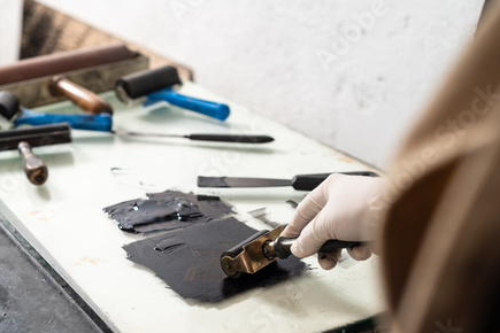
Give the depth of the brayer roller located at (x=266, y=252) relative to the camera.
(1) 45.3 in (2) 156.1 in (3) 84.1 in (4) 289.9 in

1

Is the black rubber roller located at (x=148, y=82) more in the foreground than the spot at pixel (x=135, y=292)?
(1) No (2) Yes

1

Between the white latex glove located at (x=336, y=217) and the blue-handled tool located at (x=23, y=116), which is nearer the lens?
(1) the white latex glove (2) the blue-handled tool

1

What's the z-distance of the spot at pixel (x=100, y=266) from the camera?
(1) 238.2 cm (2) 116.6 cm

2

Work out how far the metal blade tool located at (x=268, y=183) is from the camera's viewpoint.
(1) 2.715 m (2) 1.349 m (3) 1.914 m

2

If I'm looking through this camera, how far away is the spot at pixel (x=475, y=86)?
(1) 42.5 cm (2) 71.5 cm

2

